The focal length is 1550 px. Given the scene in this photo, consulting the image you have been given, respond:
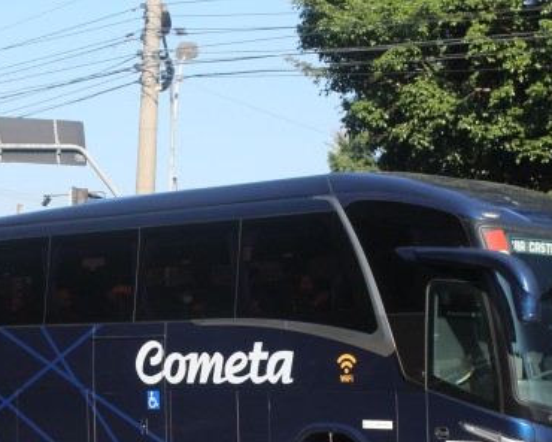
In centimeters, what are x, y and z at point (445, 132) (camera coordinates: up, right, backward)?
(149, 285, -2618)

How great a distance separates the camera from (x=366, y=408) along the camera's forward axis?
15.2m

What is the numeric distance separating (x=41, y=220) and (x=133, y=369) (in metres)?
2.65

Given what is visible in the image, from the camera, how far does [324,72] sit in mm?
27726

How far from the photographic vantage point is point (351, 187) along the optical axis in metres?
15.5

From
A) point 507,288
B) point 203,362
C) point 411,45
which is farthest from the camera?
point 411,45

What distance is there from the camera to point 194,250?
16971mm

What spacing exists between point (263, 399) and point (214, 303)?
121cm

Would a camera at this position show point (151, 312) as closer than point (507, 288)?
No

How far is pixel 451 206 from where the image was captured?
1452cm

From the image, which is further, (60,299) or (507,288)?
(60,299)

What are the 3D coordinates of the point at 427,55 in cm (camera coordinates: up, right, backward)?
(274, 252, -2595)

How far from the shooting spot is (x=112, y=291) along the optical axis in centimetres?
1795

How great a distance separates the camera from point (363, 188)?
15.4 meters

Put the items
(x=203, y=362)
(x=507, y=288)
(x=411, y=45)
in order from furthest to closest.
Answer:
1. (x=411, y=45)
2. (x=203, y=362)
3. (x=507, y=288)

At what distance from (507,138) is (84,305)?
9.53m

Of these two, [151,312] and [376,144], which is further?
[376,144]

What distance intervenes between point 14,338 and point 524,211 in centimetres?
730

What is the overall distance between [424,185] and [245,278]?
2.40 meters

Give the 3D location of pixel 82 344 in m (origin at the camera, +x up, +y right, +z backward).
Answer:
(-1.45, -2.28, -18.26)

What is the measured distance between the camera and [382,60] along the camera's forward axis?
2583 cm

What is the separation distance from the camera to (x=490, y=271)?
14.0 m

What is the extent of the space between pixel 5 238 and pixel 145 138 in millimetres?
5958
